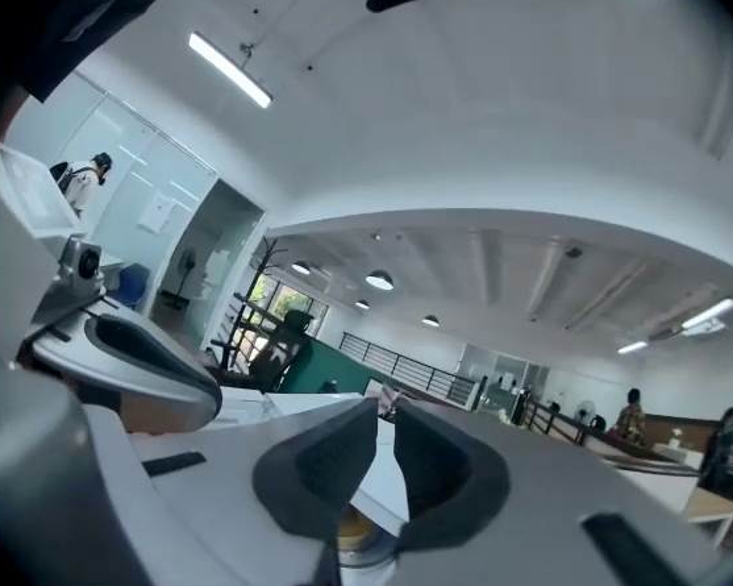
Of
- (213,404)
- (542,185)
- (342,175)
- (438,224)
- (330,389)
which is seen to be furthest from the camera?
(342,175)

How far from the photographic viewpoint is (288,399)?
319mm

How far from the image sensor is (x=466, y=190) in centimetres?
123.3

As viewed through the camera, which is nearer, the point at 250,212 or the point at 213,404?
the point at 213,404

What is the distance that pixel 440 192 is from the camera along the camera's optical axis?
135.9cm

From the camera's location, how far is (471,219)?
1.238m

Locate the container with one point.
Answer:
[355,531]

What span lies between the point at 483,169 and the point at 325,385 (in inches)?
68.21

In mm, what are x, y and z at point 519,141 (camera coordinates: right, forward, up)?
(1226, 1143, 1294)

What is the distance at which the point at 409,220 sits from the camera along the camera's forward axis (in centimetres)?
158.6

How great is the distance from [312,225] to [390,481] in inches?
102.19

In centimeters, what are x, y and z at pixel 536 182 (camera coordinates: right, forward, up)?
(109.4, 94.4, 75.5)

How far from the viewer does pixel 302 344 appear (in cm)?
136.6

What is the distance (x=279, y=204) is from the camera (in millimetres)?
3104

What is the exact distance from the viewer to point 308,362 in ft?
4.378

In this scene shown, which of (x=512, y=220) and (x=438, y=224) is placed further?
(x=438, y=224)

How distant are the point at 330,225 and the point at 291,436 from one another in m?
2.369

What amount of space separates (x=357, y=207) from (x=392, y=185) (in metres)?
0.405
